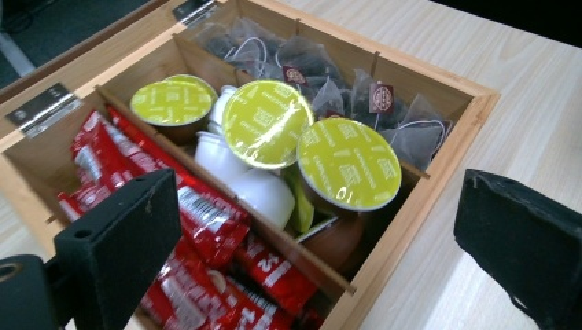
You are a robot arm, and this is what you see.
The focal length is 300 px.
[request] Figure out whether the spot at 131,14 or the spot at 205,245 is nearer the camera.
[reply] The spot at 205,245.
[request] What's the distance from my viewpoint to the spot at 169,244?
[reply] 8.6 cm.
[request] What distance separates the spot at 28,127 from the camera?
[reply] 19.4 cm.
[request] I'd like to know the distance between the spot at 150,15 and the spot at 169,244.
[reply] 21.3 cm.
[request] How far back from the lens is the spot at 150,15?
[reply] 22.9 cm.
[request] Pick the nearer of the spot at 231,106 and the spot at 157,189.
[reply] The spot at 157,189.
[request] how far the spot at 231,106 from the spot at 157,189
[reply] 10.0 cm.
